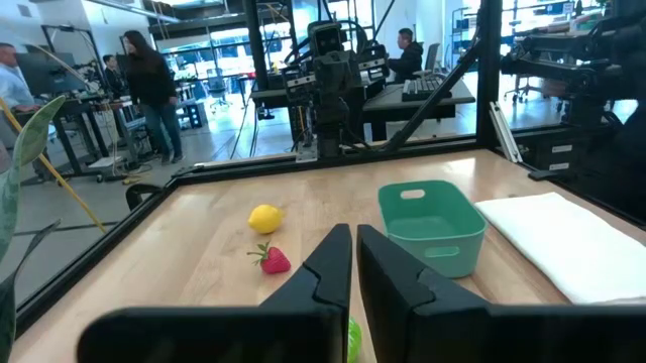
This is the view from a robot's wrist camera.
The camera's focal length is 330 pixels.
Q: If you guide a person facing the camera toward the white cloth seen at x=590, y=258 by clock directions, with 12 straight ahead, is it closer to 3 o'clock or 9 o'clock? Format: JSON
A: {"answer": "9 o'clock"}
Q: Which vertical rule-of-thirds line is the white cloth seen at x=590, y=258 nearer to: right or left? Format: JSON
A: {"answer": "right"}
